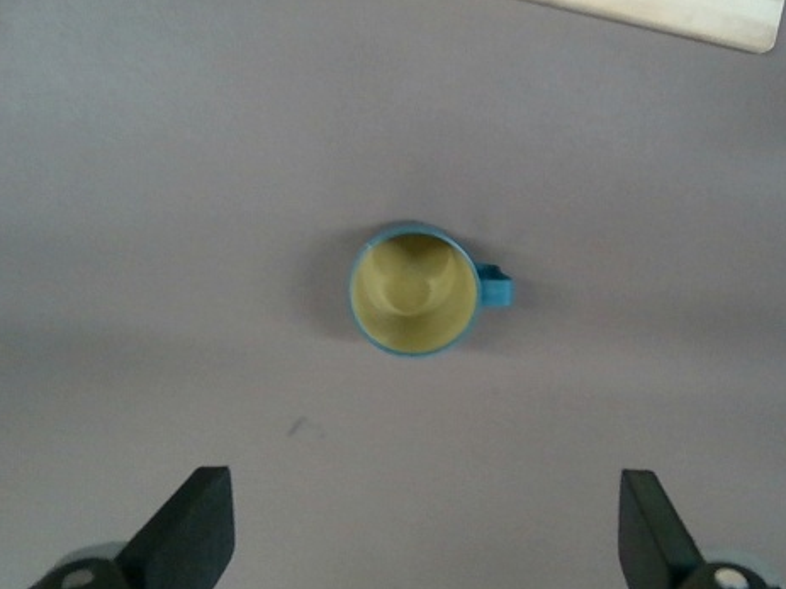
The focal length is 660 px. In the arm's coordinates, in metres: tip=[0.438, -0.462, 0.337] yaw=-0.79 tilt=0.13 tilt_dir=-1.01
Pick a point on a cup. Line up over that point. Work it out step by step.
Cup: pixel (418, 289)
Spot straight below the gripper: (398, 290)
Offset right in the image ≈ 0.015 m
Offset up in the image ≈ 0.001 m
Image right, in the arm's axes = (cos(yaw), sin(yaw)) = (cos(-0.79), sin(-0.79)) = (0.704, -0.710)
Image up, in the arm's axes = (-sin(yaw), cos(yaw)) = (0.710, 0.704)
Move = offset right · image right + offset up · image up = 0.015 · (0.704, -0.710) + 0.001 · (0.710, 0.704) = (0.011, -0.010) m
Target = tip + move = (0.438, -0.462) + (0.011, -0.010) = (0.449, -0.472) m
Distance to move = √(0.011² + (-0.010)²) = 0.015 m
Lined up already (within 0.02 m)? 0.015 < 0.02, so yes
